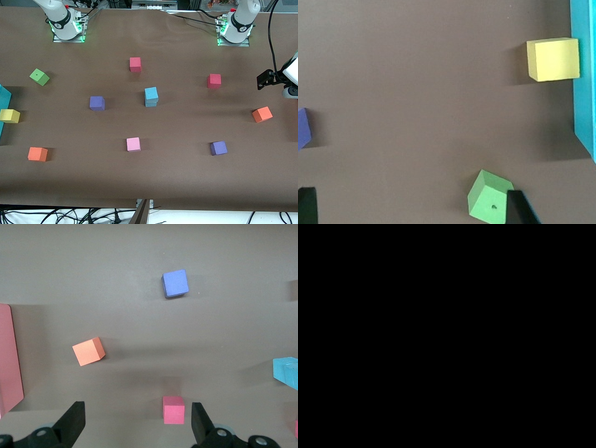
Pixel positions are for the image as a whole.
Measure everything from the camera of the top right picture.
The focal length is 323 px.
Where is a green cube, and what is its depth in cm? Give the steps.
Pixel: (489, 197)
Endpoints: (481, 220), (500, 178)
Span in pixels = √((500 - 481)² + (220 - 178)²) = 46 px
Actual span ≈ 7.6 cm
Distance from the camera = focal length · actual span / span in pixels = 323 · 7.6 / 46 = 53.4 cm
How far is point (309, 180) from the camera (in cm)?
60.0
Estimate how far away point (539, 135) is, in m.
0.561
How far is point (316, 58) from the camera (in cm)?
56.0
